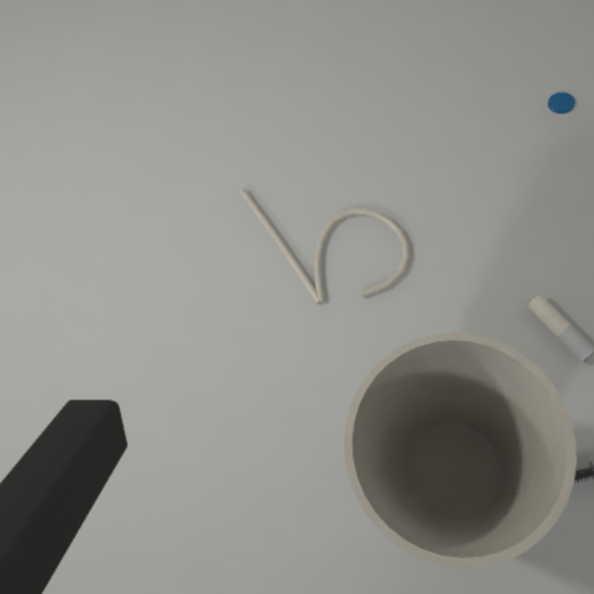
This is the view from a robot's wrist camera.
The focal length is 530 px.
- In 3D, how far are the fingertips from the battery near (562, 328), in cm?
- 22.6 cm from the fingertips.
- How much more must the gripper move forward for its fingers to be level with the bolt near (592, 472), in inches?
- Around 5.0 in to go.
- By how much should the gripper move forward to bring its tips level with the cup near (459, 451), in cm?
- The cup near (459, 451) is 14.5 cm ahead.
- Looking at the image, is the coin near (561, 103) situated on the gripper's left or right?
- I'd say right.
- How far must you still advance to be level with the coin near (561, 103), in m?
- 0.311 m more.
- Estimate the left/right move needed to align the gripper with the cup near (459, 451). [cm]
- 4.7 cm right, approximately.
